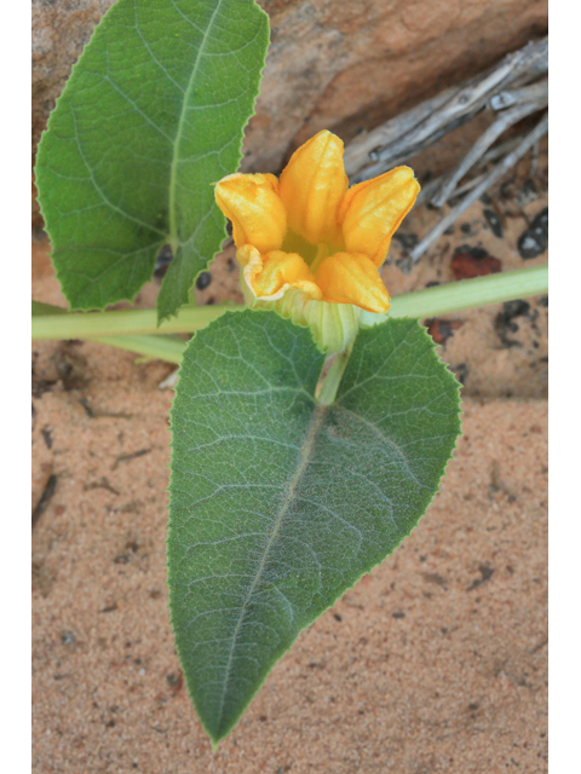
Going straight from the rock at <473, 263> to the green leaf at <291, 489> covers 25.5 cm.
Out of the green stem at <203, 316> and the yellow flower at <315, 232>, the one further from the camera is the green stem.
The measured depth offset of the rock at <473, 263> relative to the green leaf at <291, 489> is 20.4 cm.
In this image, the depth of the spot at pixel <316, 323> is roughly 45.5 cm.
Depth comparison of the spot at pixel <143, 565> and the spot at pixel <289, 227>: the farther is the spot at pixel <143, 565>.
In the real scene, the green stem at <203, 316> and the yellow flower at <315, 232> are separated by 10.4 cm, point to point.
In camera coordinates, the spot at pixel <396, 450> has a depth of 44.8 cm.
